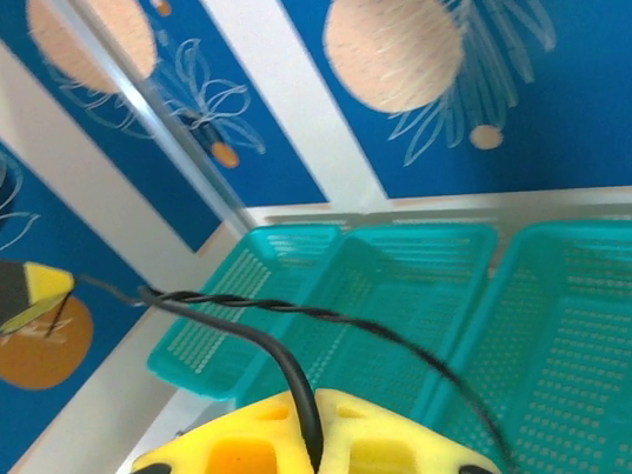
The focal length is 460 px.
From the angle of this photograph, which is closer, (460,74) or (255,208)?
(460,74)

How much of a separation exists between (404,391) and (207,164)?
1.930 feet

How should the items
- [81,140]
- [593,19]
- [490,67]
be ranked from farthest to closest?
[81,140]
[490,67]
[593,19]

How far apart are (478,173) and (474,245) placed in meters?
0.10

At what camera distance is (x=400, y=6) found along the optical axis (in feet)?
1.64

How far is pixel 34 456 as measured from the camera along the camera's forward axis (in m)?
0.74

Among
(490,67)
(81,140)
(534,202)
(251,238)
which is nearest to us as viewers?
(490,67)

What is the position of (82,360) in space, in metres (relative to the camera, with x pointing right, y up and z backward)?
(-0.410, -0.217, -0.796)

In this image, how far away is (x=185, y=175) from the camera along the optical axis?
94.0cm

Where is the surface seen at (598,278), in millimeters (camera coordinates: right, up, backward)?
(336, -49, -551)

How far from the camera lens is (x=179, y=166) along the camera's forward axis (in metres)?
0.93

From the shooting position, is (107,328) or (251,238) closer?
(107,328)

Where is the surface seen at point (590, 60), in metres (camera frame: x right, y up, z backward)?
(0.260, 0.167, -0.442)

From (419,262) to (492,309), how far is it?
0.657 ft

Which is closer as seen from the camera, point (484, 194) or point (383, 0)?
point (383, 0)

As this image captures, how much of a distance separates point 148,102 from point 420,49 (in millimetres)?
543

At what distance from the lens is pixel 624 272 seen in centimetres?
52.6

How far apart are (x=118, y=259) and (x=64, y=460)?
1.176 feet

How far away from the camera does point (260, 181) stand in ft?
2.94

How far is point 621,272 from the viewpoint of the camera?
20.79 inches

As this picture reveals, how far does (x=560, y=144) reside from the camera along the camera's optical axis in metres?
0.52

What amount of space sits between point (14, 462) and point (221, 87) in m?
0.69

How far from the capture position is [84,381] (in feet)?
2.62
